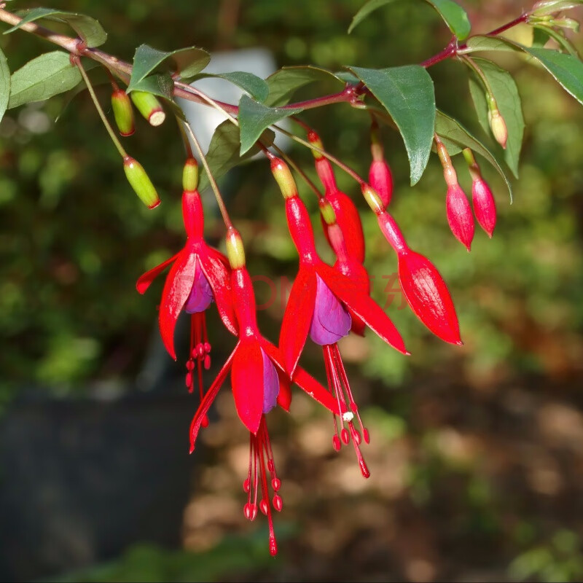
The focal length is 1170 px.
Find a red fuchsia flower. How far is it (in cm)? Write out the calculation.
Location: (256, 391)
Edges: (232, 227), (271, 553)
Size in the image = sqrt((271 - 232)^2 + (553 - 227)^2) = 328 px
Actual size ≈ 7.2 cm
Depth = focal length * actual size / size in the image = 1170 * 7.2 / 328 = 25.7 cm
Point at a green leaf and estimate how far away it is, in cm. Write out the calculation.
Location: (406, 107)
Edges: (390, 69), (426, 164)
Size in the image = sqrt((426 - 390)^2 + (164 - 69)^2) = 102 px
Actual size ≈ 2.0 cm
Depth = focal length * actual size / size in the image = 1170 * 2.0 / 102 = 22.9 cm
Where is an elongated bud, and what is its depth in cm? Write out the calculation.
Location: (422, 284)
Edges: (381, 213), (455, 342)
Size in the image = sqrt((455 - 381)^2 + (342 - 213)^2) = 149 px
Actual size ≈ 3.2 cm
Depth = focal length * actual size / size in the image = 1170 * 3.2 / 149 = 25.1 cm
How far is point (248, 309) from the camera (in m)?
0.262
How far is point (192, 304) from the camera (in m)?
0.266
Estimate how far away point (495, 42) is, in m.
0.265
